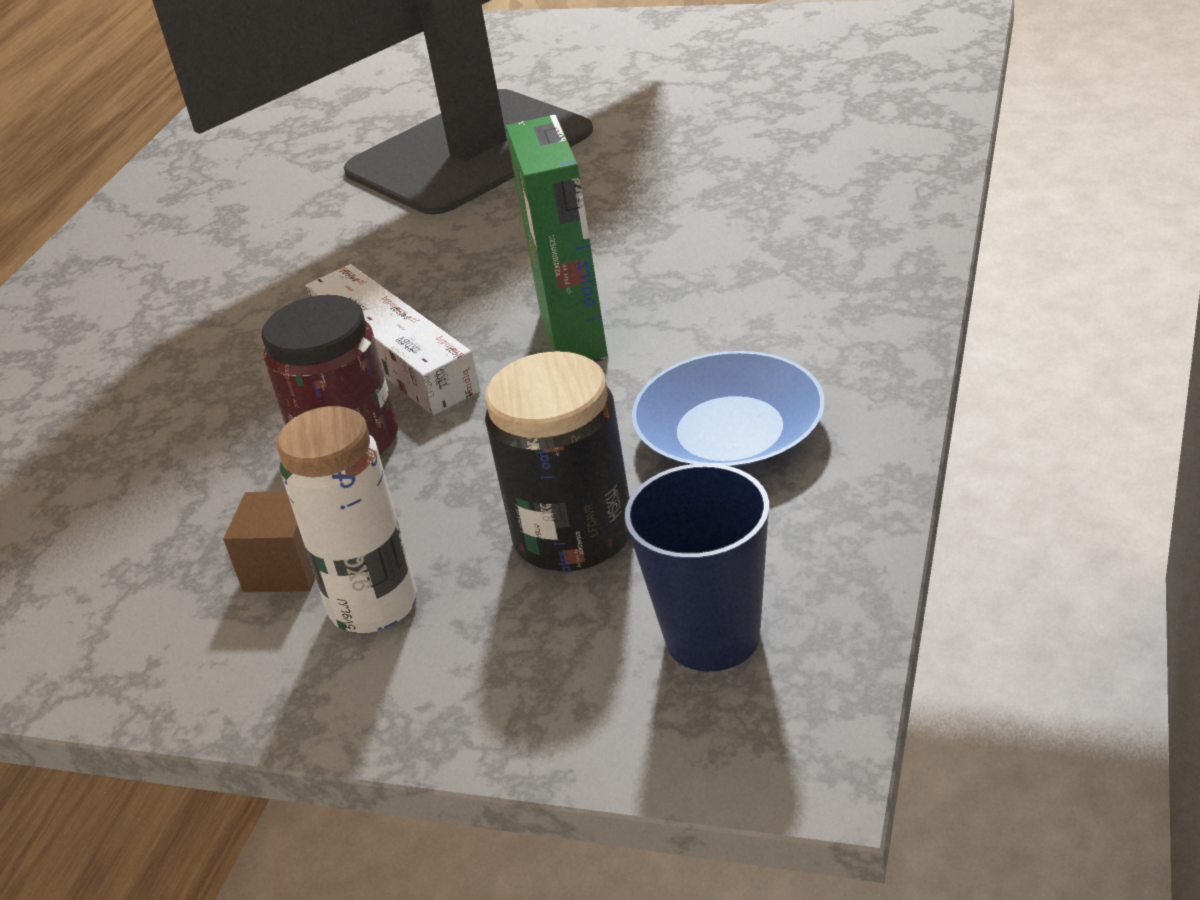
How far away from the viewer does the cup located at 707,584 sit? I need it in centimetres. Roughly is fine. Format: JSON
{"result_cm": 90}

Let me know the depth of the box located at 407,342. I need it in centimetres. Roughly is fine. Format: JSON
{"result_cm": 123}

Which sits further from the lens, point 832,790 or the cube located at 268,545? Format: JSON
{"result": "cube located at 268,545"}

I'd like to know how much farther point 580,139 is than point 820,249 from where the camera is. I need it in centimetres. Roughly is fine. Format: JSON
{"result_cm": 22}

